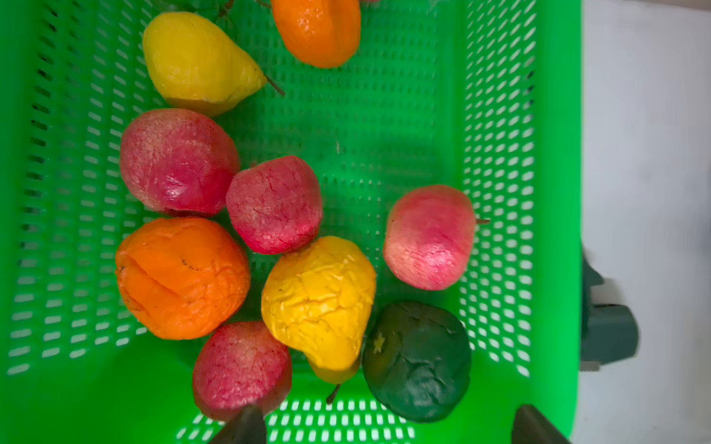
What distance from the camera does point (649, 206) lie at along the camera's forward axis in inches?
9.38

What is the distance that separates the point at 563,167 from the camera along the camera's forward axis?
0.142 m

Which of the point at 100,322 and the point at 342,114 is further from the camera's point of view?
the point at 342,114

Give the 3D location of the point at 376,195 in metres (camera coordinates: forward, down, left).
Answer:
(0.233, -0.018, -0.017)

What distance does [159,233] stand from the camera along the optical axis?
0.182m

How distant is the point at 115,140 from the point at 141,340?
112 mm

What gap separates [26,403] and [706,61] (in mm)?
506

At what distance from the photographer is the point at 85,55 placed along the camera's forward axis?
0.185 m

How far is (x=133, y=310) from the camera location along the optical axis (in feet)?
0.584

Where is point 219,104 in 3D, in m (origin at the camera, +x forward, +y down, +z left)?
(0.212, -0.067, 0.082)

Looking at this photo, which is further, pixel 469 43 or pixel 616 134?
pixel 616 134

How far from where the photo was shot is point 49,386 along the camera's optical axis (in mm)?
162

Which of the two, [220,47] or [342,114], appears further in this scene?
[342,114]

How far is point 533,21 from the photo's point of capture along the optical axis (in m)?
0.164

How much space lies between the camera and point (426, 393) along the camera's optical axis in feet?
0.519

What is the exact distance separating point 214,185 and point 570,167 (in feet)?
0.614

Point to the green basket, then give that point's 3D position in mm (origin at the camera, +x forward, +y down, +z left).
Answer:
(553, 156), at (145, -29, -95)

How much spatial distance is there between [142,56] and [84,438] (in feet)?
0.645
